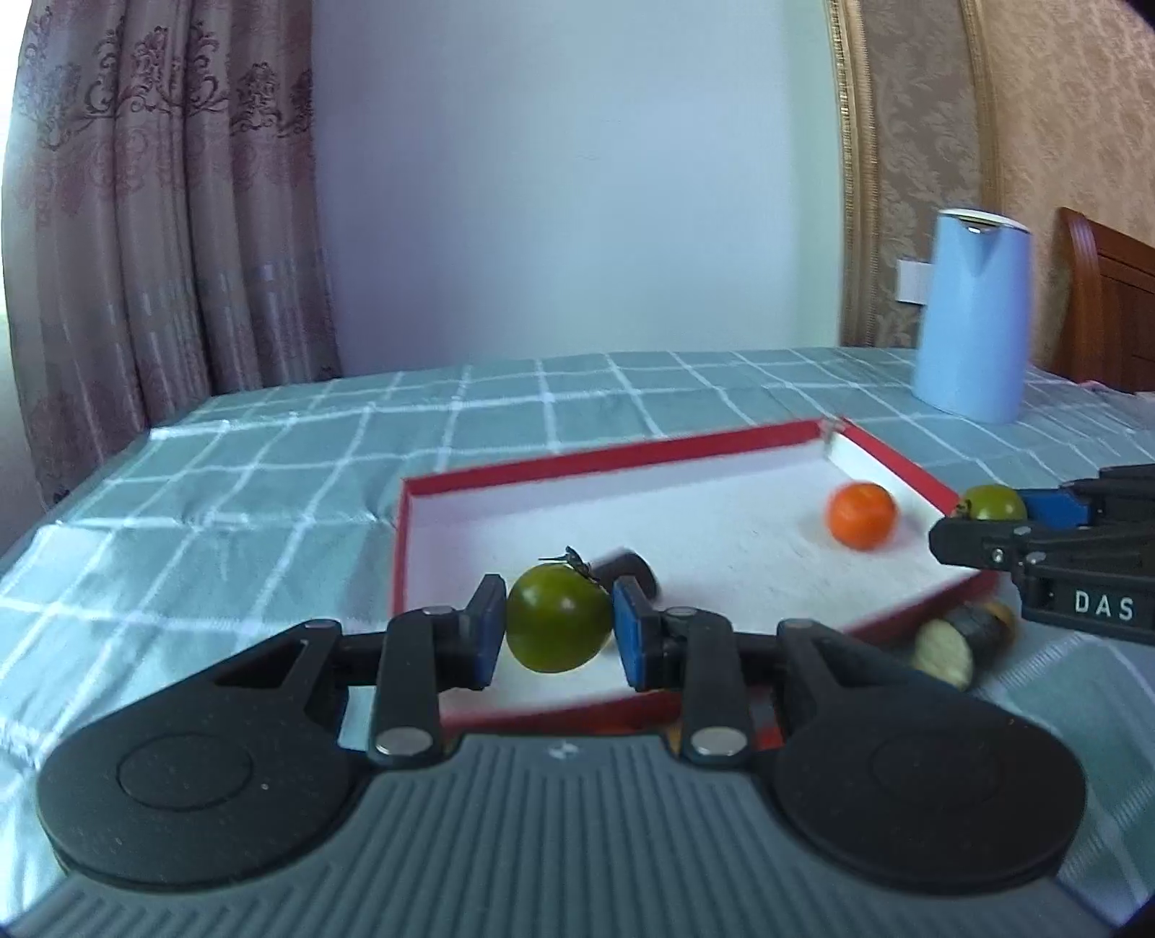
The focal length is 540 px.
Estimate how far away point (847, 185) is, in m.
0.872
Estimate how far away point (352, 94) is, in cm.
102.9
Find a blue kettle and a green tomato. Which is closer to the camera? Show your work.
Blue kettle: pixel (976, 317), depth ≈ 44.3 cm
Green tomato: pixel (559, 617), depth ≈ 14.1 cm
Comparison: 14.1 < 44.3
Answer: green tomato
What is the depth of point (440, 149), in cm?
107.5
